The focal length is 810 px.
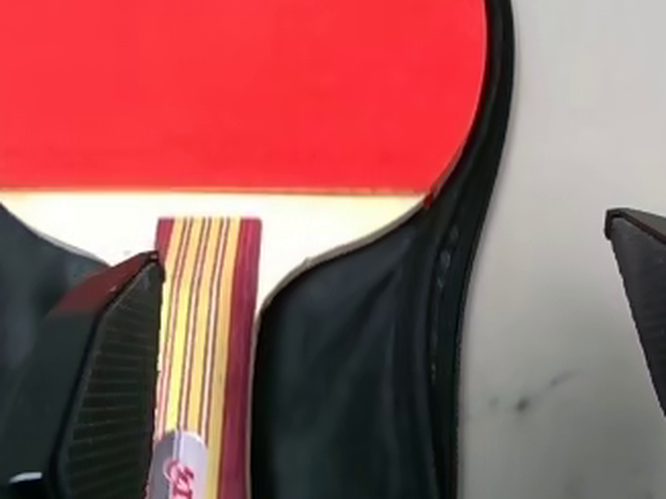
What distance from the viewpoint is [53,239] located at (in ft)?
0.66

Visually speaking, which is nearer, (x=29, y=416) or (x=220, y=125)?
(x=29, y=416)

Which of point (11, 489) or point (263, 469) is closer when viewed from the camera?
point (11, 489)

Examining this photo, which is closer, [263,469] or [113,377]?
[113,377]

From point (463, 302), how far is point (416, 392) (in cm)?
2.9

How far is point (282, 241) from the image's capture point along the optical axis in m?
0.20

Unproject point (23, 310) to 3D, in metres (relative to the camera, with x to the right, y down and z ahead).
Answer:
(-0.075, 0.015, 0.201)

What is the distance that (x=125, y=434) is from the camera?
10.7cm

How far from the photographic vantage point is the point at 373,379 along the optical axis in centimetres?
20.7

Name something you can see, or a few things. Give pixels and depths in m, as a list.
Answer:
- unzipped case [379,377]: 0.207 m

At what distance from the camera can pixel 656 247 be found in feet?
0.37

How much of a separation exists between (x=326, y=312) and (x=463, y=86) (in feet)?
0.24

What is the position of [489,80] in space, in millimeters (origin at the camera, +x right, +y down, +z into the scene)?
(46, -49, 231)

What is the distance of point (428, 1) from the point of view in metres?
0.23

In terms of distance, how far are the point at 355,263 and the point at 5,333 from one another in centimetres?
8.8

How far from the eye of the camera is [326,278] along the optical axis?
21.2 cm

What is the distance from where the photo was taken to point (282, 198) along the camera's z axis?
0.680 feet

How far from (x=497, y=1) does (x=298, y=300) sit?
4.37 inches
